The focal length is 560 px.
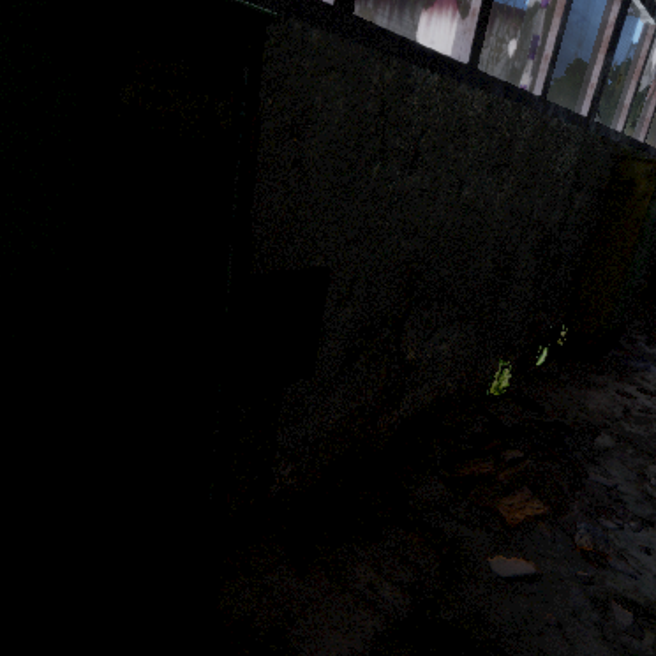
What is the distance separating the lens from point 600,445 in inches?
201

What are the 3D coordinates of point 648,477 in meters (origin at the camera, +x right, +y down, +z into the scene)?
(2.67, 1.27, 4.67)

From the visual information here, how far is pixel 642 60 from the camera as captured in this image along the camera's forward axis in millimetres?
6495

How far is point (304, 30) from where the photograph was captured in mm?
2347

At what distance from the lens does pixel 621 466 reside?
4.78m

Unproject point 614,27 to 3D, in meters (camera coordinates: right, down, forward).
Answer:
(2.56, -2.64, 5.37)

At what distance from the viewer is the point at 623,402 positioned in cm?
622

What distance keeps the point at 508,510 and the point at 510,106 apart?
2767 millimetres

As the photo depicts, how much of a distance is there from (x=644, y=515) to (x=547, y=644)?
179cm

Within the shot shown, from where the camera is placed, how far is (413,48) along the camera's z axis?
3.04m

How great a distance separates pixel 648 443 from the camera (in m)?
5.31

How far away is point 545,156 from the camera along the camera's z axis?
4936 mm

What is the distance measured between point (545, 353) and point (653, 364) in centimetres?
200

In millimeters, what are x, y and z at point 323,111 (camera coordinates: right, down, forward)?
(-20, -931, 2577)

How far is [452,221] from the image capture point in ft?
12.9
